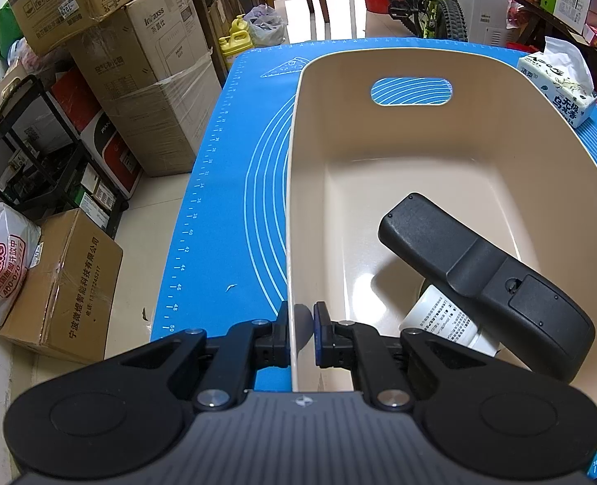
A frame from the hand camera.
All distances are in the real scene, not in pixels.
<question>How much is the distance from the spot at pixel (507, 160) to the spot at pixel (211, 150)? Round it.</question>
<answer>33 cm</answer>
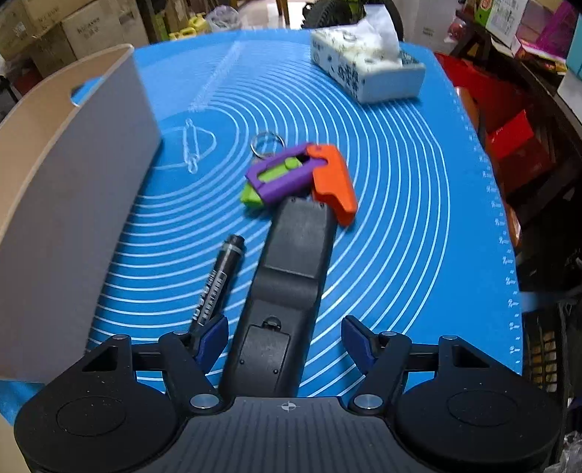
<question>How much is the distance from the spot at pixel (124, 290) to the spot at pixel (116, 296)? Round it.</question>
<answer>1 cm</answer>
